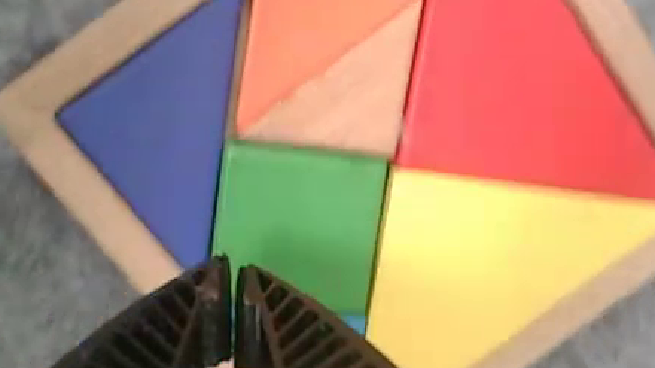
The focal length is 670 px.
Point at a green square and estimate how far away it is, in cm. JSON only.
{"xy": [298, 219], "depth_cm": 14.7}
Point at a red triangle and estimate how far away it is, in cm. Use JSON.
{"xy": [521, 69], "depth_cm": 14.4}
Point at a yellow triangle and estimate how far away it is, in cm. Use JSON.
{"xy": [509, 254], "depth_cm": 15.1}
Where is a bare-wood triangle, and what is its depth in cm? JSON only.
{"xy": [343, 108], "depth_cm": 14.3}
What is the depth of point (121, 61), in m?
0.140
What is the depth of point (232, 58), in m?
0.142
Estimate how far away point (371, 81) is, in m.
0.142
